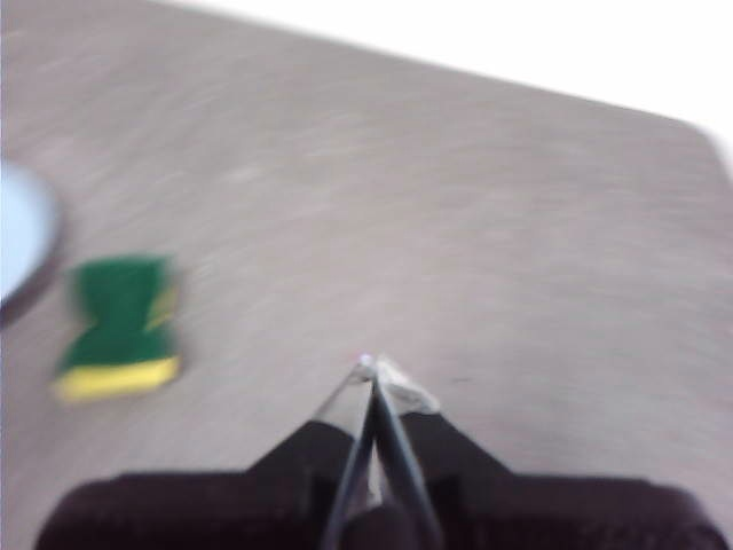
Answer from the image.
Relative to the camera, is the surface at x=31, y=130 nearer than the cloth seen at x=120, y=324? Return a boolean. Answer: False
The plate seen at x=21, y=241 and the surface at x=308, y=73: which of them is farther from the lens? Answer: The surface at x=308, y=73
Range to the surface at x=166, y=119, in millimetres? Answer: 573mm
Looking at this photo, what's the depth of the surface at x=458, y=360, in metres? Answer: 0.438m
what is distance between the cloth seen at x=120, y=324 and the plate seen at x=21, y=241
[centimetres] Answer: 13.5cm
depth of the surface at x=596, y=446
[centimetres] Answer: 40.8cm
